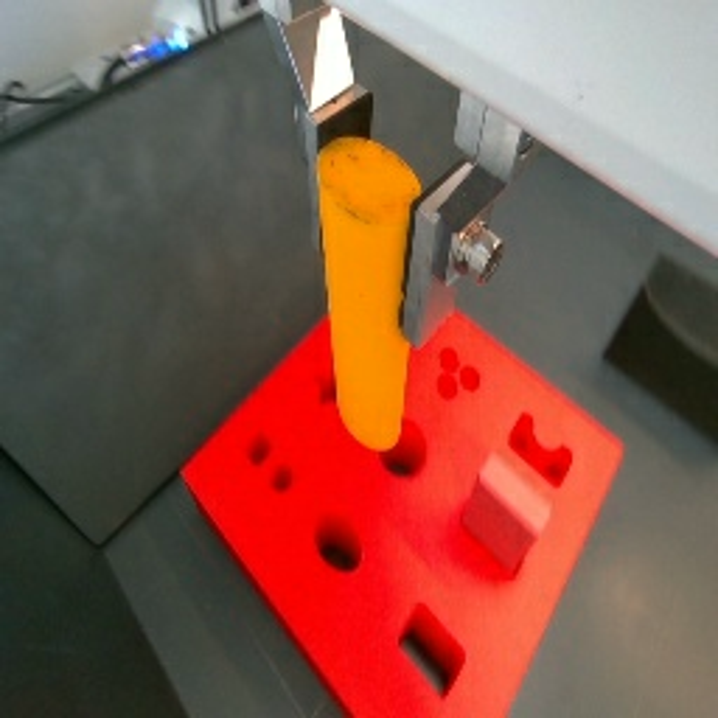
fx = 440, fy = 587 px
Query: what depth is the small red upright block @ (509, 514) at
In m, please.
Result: 0.25 metres.
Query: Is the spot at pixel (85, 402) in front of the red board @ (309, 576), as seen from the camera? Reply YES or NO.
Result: NO.
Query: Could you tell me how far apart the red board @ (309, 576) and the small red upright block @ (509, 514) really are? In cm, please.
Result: 13 centimetres.
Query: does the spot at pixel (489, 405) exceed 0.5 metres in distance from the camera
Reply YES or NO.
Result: NO.
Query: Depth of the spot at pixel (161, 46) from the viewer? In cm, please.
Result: 58 centimetres.
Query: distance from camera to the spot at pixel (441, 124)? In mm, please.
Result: 505 millimetres.
